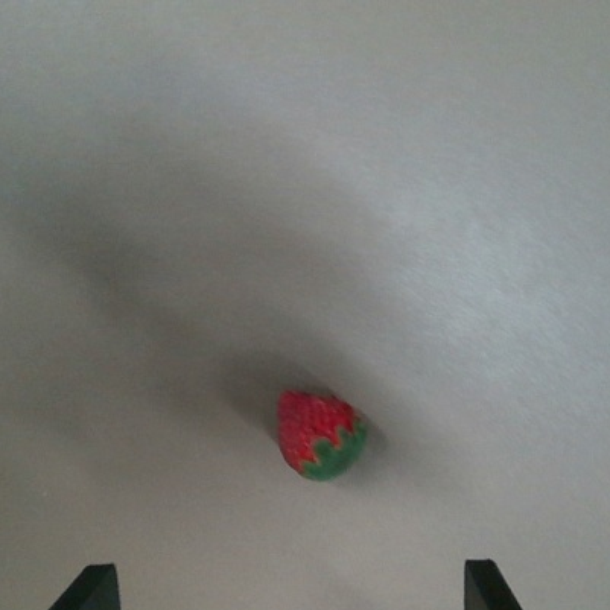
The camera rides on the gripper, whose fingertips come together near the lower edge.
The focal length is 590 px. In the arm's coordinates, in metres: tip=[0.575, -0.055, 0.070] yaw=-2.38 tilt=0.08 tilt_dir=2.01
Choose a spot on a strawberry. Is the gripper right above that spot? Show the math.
Strawberry: pixel (320, 437)
Going straight down, the gripper lands at: (307, 482)
Offset right in the image ≈ 0.006 m
Offset up in the image ≈ 0.025 m
Image right, in the arm's axes = (cos(yaw), sin(yaw)) = (cos(-2.38), sin(-2.38)) = (-0.724, -0.690)
Image up, in the arm's axes = (-sin(yaw), cos(yaw)) = (0.690, -0.724)
Move = offset right * image right + offset up * image up = 0.006 * (-0.724, -0.690) + 0.025 * (0.690, -0.724) = (0.013, -0.022) m
Target = tip + move = (0.575, -0.055) + (0.013, -0.022) = (0.588, -0.077) m
Length of the move = sqrt(0.013^2 + (-0.022)^2) = 0.026 m
Lined up (within 0.02 m)? 0.026 >= 0.02, so no
